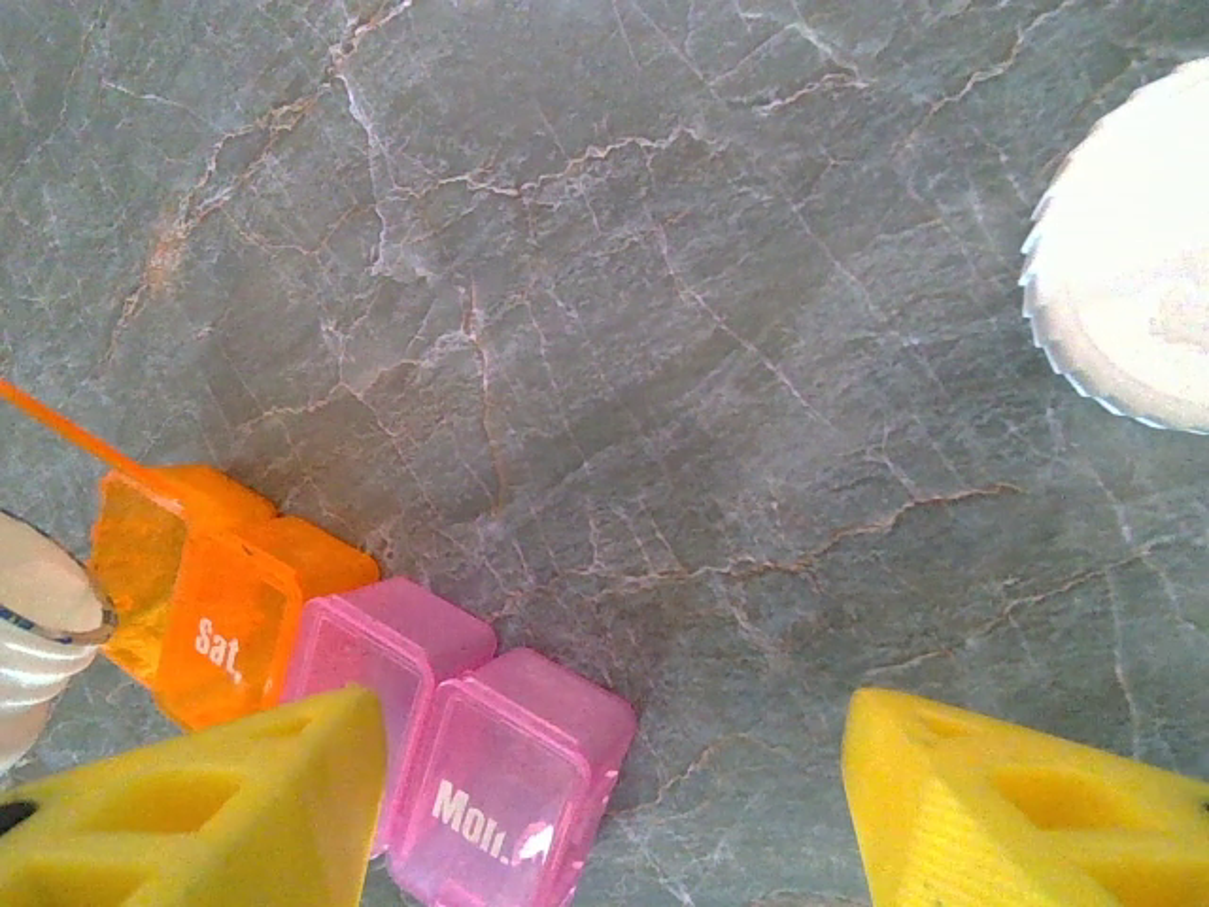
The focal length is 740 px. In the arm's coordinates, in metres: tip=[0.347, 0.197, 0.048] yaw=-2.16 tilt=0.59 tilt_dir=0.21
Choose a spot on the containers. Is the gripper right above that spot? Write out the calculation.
Containers: pixel (501, 783)
Going straight down, the gripper lands at: (695, 654)
Error right in the image ≈ -0.023 m
Error up in the image ≈ -0.016 m
Image right, in the arm's axes = (cos(yaw), sin(yaw)) = (cos(-2.16), sin(-2.16)) = (-0.556, -0.831)
Image up, in the arm's axes = (-sin(yaw), cos(yaw)) = (0.831, -0.556)
Move = error right × image right + error up × image up = -0.023 × (-0.556, -0.831) + (-0.016) × (0.831, -0.556) = (-0.001, 0.028) m
Target = tip + move = (0.347, 0.197) + (-0.001, 0.028) = (0.346, 0.225) m
Distance to move = √((-0.001)² + 0.028²) = 0.028 m
Lined up (within 0.02 m)? 0.028 ≥ 0.02, so no
